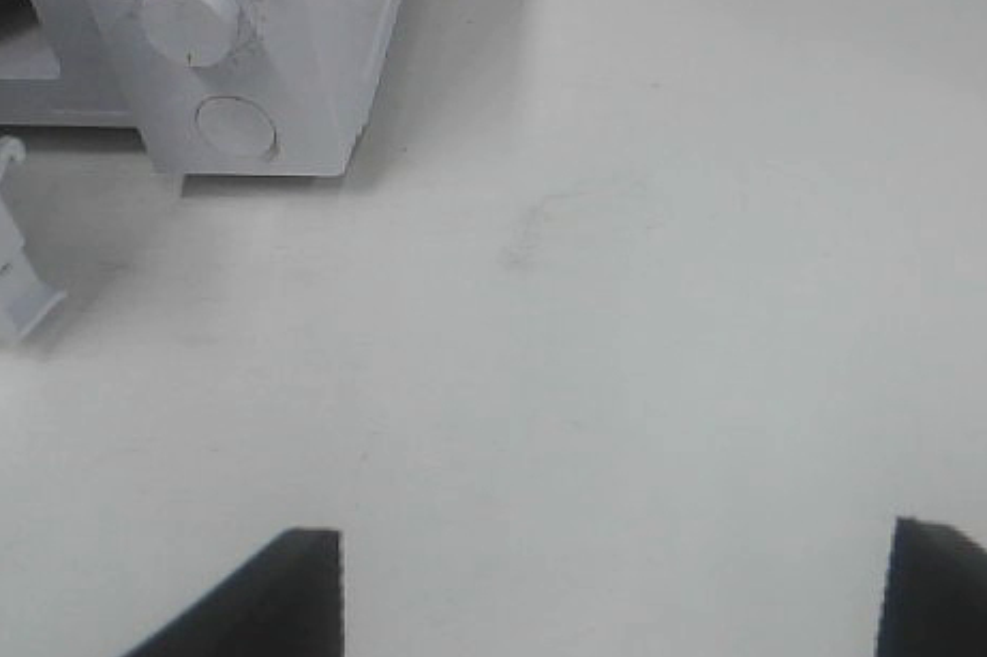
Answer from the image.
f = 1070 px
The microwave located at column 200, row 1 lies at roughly 44 cm from the camera.
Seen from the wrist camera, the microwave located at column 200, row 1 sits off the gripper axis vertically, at 4 cm up.
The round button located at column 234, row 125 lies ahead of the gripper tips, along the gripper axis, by 40 cm.
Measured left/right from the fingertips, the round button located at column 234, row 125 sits 17 cm to the left.
